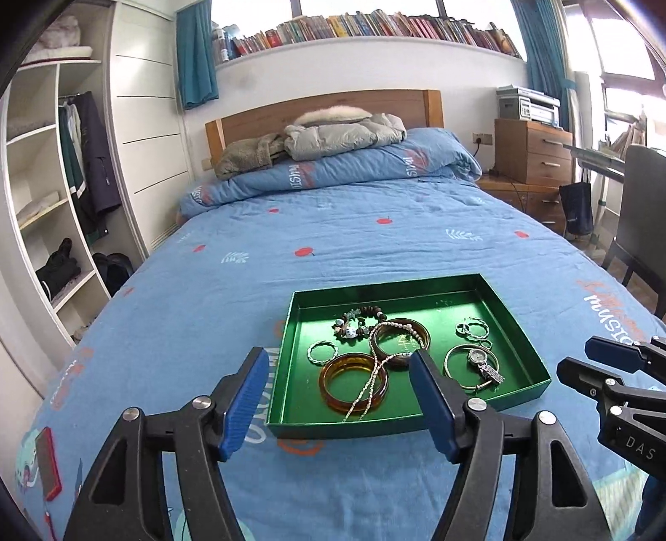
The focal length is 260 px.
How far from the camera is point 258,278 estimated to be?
1.685ft

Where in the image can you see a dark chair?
(641,232)

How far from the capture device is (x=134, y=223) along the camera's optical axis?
3.551 feet

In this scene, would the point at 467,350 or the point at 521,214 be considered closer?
the point at 467,350

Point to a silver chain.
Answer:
(369, 388)

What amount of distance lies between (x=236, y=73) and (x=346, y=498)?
2.02 meters

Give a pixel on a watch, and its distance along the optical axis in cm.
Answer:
(477, 356), 26.4 cm

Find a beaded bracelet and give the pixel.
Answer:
[363, 312]

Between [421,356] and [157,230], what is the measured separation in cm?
159.8

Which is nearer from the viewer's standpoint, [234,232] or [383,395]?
[383,395]

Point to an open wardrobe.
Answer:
(60, 186)

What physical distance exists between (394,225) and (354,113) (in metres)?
0.90

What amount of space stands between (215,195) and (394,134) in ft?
3.06

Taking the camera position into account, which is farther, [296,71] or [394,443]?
[296,71]

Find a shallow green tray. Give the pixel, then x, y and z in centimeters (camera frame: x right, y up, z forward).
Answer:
(384,287), at (7.7, -2.5, 38.3)

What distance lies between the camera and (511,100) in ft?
3.75

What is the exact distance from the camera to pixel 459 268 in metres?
0.46

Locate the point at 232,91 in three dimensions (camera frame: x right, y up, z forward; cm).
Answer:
(-68.0, 121.4, 135.4)

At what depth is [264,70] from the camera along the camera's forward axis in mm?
1292

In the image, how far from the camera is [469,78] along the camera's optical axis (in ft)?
4.11

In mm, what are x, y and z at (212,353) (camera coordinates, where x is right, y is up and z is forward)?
(-181, -121, 344)

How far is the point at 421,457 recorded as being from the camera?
0.602 feet

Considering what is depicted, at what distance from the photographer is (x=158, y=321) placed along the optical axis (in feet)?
1.42
